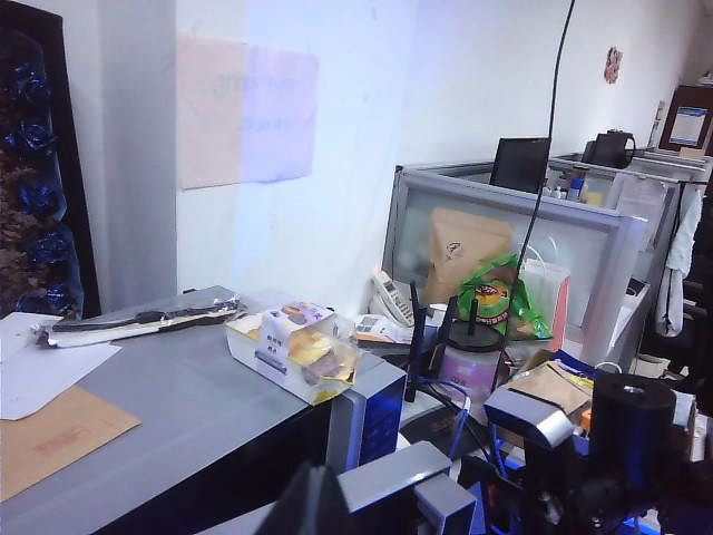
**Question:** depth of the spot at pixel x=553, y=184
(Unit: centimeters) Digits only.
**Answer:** 236.6

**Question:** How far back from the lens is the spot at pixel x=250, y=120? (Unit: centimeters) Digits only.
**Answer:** 81.8

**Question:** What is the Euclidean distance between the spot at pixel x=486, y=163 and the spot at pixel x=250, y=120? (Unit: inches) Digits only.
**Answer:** 43.9

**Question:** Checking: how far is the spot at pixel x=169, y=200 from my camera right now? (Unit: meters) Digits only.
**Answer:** 0.758

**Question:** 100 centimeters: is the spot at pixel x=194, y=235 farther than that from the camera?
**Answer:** no

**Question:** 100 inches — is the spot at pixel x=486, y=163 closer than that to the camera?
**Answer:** yes

